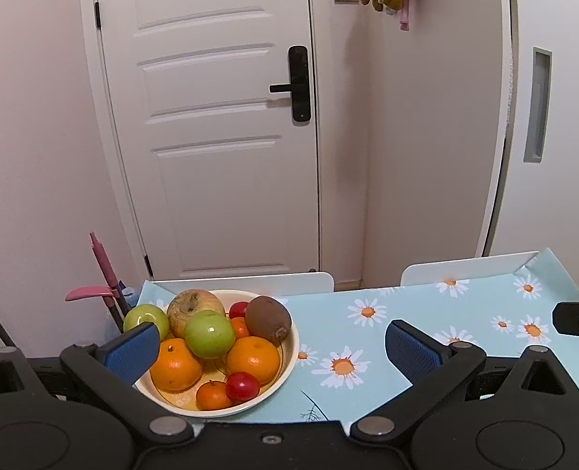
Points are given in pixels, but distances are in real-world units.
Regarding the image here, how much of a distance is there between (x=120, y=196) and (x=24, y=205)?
22.80 inches

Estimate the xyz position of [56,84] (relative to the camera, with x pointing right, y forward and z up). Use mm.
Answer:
(-722, 850, 481)

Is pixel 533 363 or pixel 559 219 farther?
pixel 559 219

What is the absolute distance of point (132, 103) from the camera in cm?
114.3

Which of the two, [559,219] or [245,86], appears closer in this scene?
[559,219]

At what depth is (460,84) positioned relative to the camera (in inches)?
21.78

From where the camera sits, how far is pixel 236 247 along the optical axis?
1462 mm

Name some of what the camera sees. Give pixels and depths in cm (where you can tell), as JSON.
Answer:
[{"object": "cream bowl", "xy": [287, 357], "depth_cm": 37.4}, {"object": "kiwi", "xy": [268, 320], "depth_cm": 38.8}, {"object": "brownish apple", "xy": [194, 306]}]

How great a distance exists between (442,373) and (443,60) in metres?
0.70

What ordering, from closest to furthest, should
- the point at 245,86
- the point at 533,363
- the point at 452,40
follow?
the point at 533,363, the point at 452,40, the point at 245,86

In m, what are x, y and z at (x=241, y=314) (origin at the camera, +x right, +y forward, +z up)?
(-0.060, 0.433, -0.099)

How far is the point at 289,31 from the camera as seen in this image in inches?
41.77

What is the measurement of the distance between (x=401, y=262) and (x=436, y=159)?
38.9 cm

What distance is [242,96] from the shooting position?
116.8 centimetres

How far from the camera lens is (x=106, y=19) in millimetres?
974

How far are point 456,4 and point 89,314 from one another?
4.336 ft

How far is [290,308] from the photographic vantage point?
481 mm

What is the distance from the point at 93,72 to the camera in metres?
1.05
